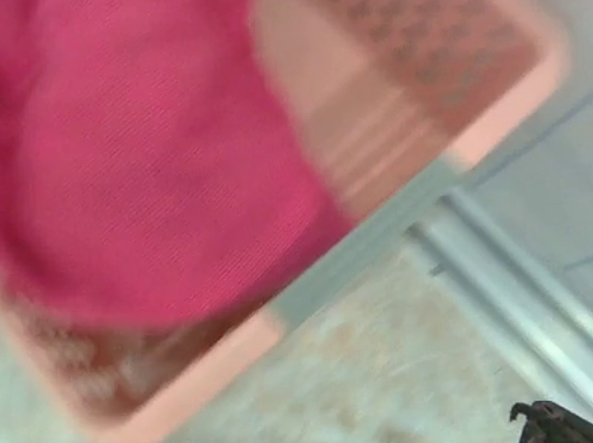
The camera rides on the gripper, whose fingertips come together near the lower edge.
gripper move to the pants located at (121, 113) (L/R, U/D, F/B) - 4 cm left / 2 cm up / 11 cm forward
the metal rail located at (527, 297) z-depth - 27 cm
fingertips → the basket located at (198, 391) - 8 cm
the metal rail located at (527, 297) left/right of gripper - right
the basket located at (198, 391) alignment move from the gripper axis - 1 cm left / 4 cm down
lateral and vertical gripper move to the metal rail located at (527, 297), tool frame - 13 cm right / 8 cm down
